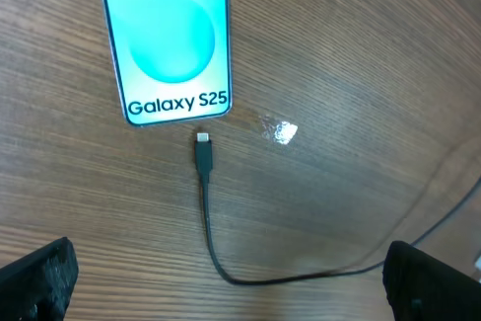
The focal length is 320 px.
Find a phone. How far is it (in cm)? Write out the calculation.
Position in the image: (166, 0)
Edge pixels: (110, 46), (228, 41)
Size in the image = sqrt((228 - 110)**2 + (46 - 41)**2) = 118 px
Actual size ~ 7.0 cm
Distance from the camera = focal length * actual size / size in the image = 320 * 7.0 / 118 = 19.0 cm
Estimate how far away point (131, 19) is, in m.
0.18
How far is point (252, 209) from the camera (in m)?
0.27
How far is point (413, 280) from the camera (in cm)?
8.1
